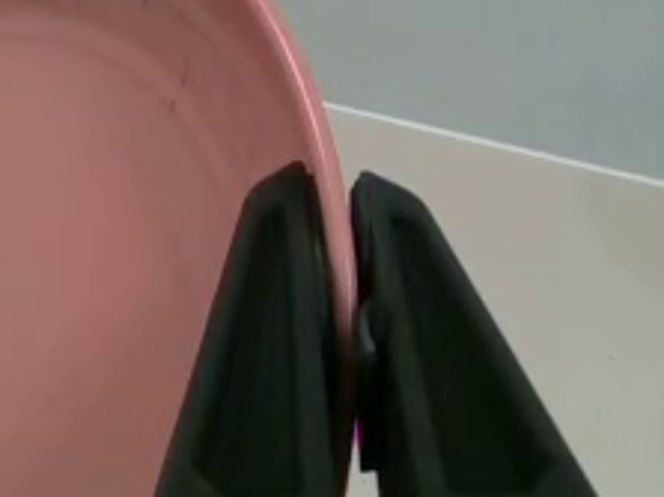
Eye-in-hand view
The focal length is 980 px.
distance camera the point at (x=111, y=433)
Answer in centimeters. Answer in a sentence.
=> The camera sees the point at (x=111, y=433) at a depth of 14.4cm.
how far is it the point at (x=162, y=72) to the point at (x=129, y=180)
Answer in centimeters. Answer in a sentence.
=> The distance from the point at (x=162, y=72) to the point at (x=129, y=180) is 1.7cm.
How far is the point at (x=162, y=239) located from the point at (x=25, y=159) (centimeters)? Answer in a sentence.
=> The straight-line distance between the point at (x=162, y=239) and the point at (x=25, y=159) is 3.3cm.
What's the length of the vector from the point at (x=111, y=433) to the point at (x=138, y=105) (centimeters)? Answer in a sentence.
=> The segment joining the point at (x=111, y=433) and the point at (x=138, y=105) has a length of 5.0cm.
I want to know how far the point at (x=25, y=159) is from the camera. Answer in centimeters. Answer in a sentence.
=> The z-distance from the camera to the point at (x=25, y=159) is 16.0cm.
